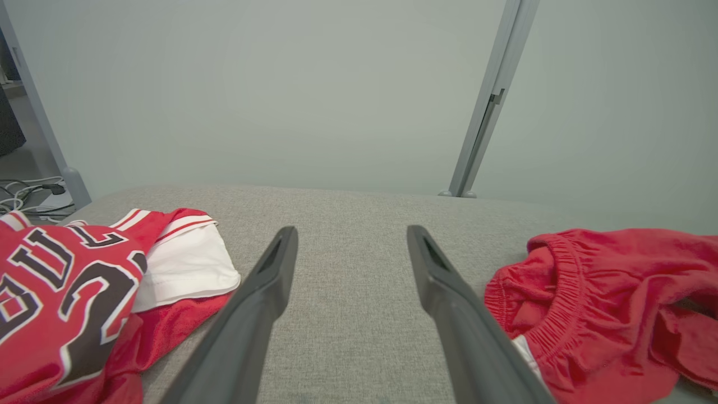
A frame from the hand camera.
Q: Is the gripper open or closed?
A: The gripper is open, with a clear gap between its two fingers.
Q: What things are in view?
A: Red jersey, red elasticated garment, grey textured surface, pale panels, metal post, cables, gripper fingers.
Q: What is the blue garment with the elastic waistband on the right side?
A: It's red, not blue; it looks like shorts.
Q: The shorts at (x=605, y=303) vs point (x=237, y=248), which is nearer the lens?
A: the shorts at (x=605, y=303)
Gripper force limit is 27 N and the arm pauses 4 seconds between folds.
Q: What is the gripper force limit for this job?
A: The gripper force limit is 27 N.
